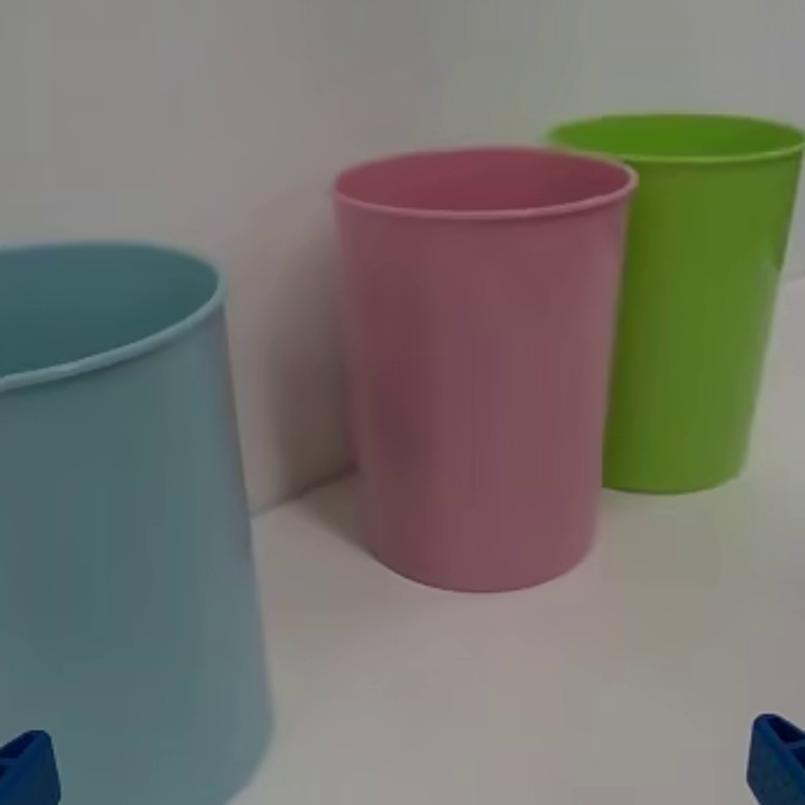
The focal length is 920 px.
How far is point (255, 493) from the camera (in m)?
0.62
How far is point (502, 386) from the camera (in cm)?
47.1
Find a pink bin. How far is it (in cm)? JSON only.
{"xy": [479, 330], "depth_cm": 45.4}
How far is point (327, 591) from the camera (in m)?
0.55
